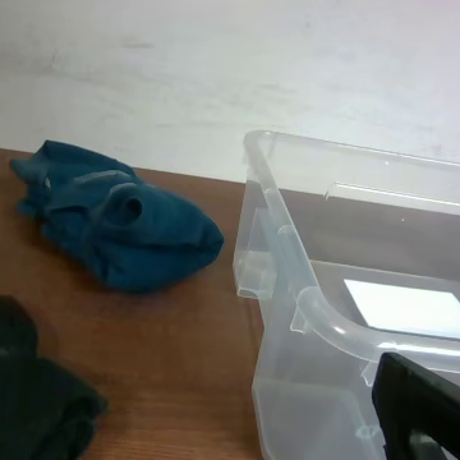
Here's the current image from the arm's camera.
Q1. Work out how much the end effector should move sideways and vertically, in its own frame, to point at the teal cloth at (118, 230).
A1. 5.1 cm to the left / 8.5 cm down

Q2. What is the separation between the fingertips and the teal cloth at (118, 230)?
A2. Approximately 27.0 cm

